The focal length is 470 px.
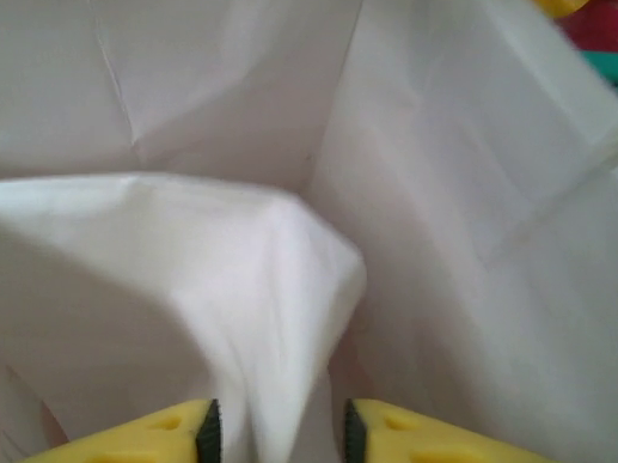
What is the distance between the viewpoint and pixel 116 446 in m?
0.07

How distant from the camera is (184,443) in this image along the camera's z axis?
0.07m

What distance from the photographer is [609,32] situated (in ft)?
1.06

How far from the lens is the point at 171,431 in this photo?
0.07m

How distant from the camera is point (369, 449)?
76 mm

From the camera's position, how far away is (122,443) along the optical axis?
7.0 cm

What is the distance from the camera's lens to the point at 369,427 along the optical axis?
0.260 ft

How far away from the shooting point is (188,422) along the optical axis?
78 mm

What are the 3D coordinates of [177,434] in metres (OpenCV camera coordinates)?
(-0.021, 0.032, 0.072)

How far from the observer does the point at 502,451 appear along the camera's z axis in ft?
0.23
